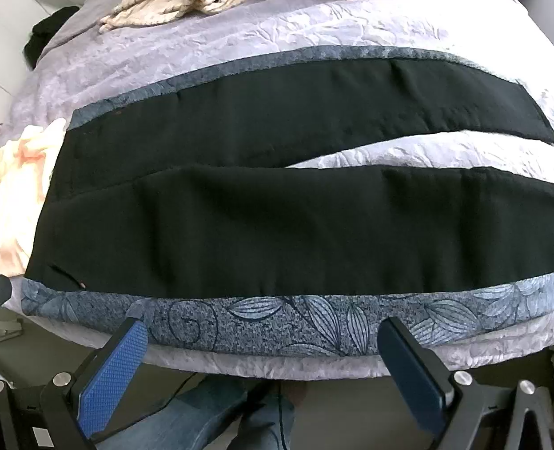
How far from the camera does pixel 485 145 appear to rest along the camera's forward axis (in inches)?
8.69

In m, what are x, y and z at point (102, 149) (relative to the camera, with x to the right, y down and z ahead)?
(-0.229, -0.104, 0.299)

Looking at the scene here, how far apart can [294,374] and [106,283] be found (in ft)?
0.654

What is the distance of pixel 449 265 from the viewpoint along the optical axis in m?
0.178

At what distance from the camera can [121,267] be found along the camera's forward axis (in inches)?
8.99

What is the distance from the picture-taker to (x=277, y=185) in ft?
0.714

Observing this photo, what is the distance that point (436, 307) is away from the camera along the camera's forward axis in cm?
17.0

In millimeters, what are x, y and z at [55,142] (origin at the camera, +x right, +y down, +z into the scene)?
(-365, -146, 328)

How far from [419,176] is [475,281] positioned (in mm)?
97

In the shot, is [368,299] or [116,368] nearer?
[116,368]

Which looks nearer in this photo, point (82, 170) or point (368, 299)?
point (368, 299)

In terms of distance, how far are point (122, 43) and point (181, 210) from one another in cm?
50.0

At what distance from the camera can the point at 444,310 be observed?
0.168m

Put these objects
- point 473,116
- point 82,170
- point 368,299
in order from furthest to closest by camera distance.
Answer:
point 82,170
point 473,116
point 368,299

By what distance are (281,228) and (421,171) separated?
0.418 feet

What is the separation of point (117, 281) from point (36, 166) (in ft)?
1.005

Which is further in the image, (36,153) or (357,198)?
(36,153)

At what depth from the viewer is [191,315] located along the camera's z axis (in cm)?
19.9

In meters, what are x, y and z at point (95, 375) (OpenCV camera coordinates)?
(-0.058, 0.048, 0.063)

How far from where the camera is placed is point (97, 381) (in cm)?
6.2

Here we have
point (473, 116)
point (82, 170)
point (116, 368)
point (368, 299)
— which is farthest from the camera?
point (82, 170)

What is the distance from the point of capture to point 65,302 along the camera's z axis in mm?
226

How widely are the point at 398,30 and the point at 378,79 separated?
0.088 meters
